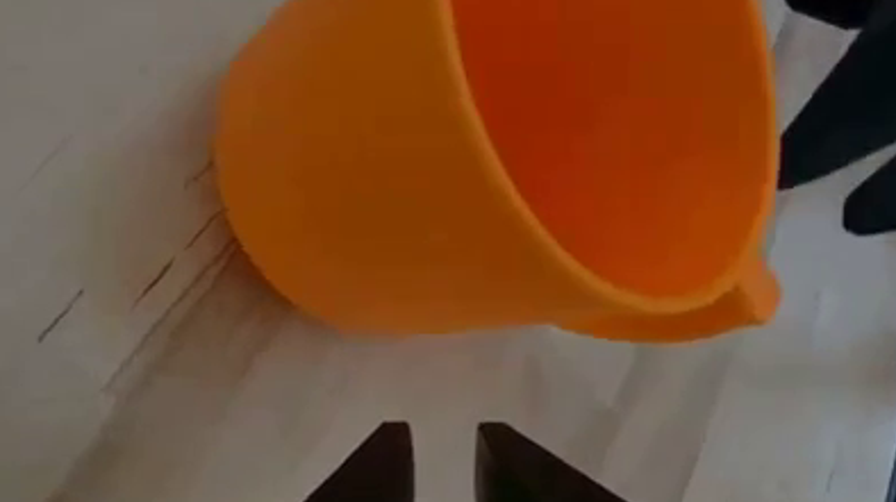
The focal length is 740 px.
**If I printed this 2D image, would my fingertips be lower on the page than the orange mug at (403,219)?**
Yes

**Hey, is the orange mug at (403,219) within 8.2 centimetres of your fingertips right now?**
Yes

